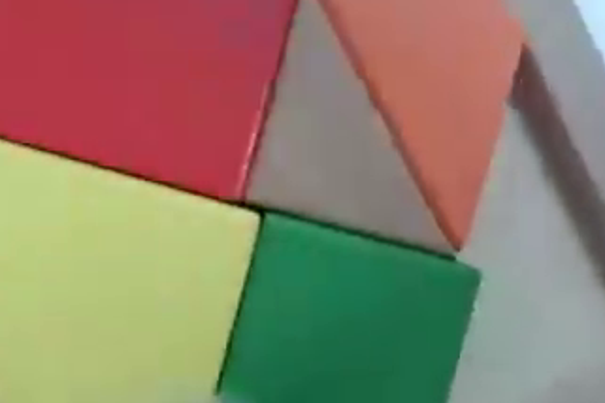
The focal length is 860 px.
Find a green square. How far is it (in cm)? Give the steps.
Location: (345, 349)
Endpoints: (236, 322), (452, 383)
Span in the image = √((452 − 236)² + (383 − 322)²) = 224 px
Real span ≈ 3.3 cm
Distance from the camera = focal length × real span / span in the image = 860 × 3.3 / 224 = 12.7 cm
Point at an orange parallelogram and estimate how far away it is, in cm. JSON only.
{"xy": [421, 8], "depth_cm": 12.2}
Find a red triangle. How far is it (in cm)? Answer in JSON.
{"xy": [110, 27], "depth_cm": 11.8}
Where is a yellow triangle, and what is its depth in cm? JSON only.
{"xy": [55, 272], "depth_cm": 12.0}
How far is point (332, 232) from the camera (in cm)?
12.3
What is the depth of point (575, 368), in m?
0.135
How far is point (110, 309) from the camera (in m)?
0.121
